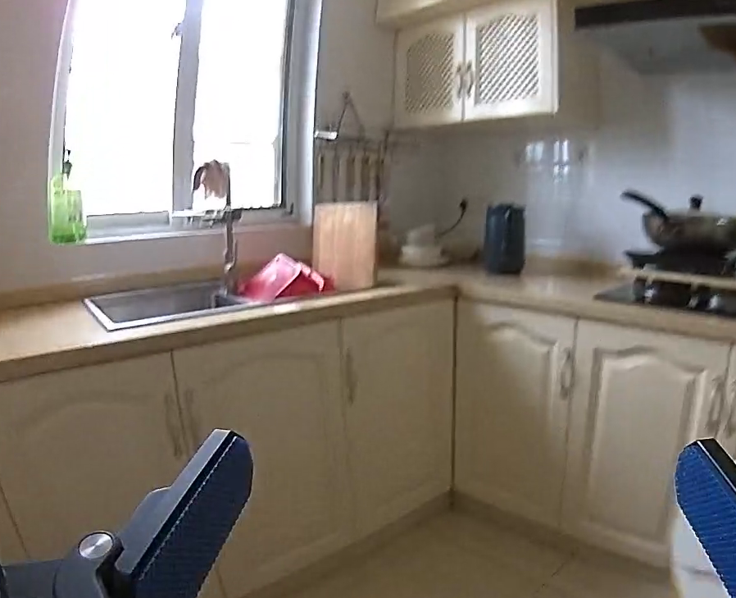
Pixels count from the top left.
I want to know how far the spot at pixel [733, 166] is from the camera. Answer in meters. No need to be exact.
1.2 meters

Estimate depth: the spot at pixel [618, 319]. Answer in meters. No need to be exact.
1.0 meters

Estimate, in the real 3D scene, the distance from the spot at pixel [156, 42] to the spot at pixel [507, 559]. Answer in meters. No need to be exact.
1.8 meters

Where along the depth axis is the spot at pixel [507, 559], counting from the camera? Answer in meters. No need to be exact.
1.2 meters

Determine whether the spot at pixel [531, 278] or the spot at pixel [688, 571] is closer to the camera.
The spot at pixel [688, 571]

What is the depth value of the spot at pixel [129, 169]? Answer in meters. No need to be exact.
1.4 meters

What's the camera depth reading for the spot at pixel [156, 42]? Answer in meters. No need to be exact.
1.4 meters

